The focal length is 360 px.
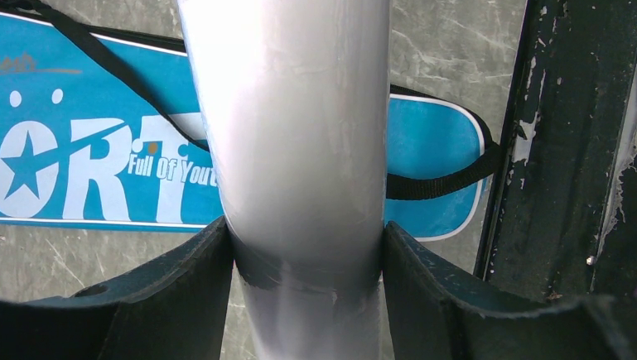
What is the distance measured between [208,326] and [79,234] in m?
0.338

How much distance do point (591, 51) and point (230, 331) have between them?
0.352 meters

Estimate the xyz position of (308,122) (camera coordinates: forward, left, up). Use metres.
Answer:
(0.096, 0.003, 0.015)

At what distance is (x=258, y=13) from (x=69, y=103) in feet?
1.235

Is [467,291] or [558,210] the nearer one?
[467,291]

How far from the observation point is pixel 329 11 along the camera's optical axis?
0.087 meters

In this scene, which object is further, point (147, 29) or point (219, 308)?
point (147, 29)

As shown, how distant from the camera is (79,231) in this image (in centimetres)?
37.3

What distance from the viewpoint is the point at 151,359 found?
0.074m

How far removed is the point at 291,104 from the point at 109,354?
0.217ft

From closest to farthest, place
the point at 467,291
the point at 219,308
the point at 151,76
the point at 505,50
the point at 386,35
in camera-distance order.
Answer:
the point at 467,291
the point at 386,35
the point at 219,308
the point at 505,50
the point at 151,76

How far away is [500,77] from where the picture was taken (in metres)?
0.258

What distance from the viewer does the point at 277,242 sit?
0.113m

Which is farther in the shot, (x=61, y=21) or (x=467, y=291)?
(x=61, y=21)

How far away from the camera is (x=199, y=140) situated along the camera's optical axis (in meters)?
0.320

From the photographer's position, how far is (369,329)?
14.1cm

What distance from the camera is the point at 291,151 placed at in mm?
99

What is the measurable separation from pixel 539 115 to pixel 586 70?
0.041m

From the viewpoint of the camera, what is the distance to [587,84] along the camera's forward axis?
9.42 inches

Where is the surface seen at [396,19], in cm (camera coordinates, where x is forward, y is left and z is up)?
(28.5, -6.2, 12.8)

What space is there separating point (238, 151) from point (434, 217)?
0.181 metres

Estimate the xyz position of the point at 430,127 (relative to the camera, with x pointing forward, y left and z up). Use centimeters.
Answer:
(25.3, -8.0, 3.7)

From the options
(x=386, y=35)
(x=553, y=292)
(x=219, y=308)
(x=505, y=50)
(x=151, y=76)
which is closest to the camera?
(x=386, y=35)
